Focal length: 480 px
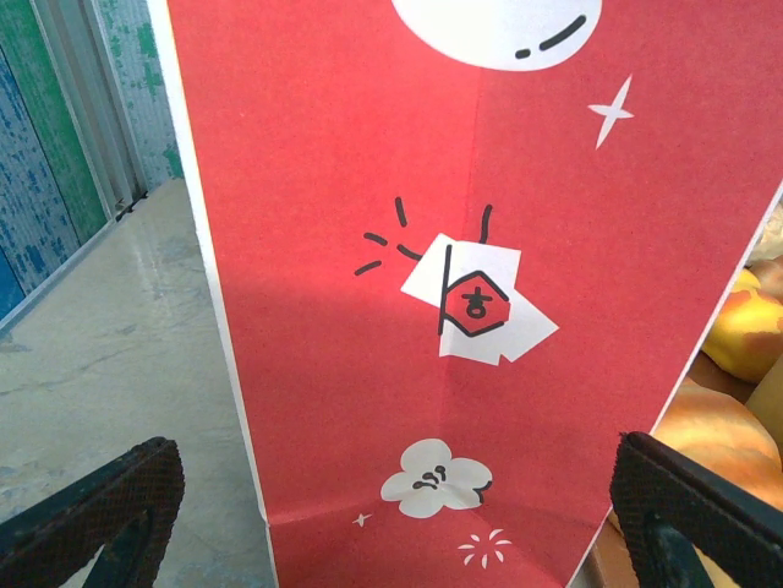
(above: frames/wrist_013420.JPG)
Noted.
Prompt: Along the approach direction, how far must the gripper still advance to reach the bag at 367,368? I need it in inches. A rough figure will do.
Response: 1in

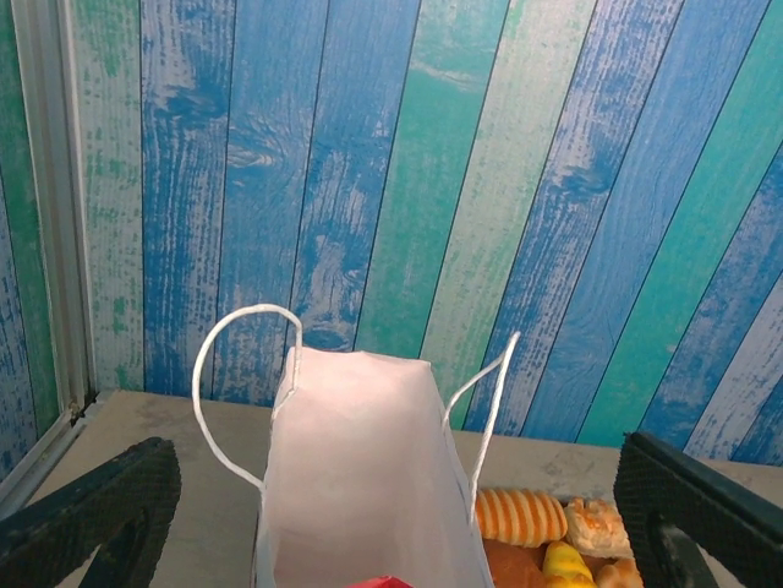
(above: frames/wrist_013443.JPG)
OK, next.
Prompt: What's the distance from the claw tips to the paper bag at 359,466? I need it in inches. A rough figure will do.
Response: 14in

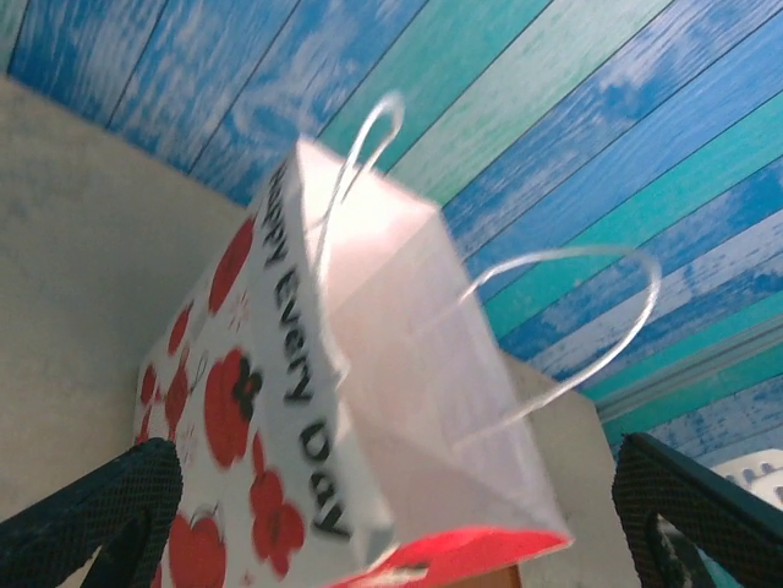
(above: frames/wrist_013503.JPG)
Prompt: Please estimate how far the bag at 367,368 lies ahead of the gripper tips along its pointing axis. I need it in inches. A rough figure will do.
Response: 9in

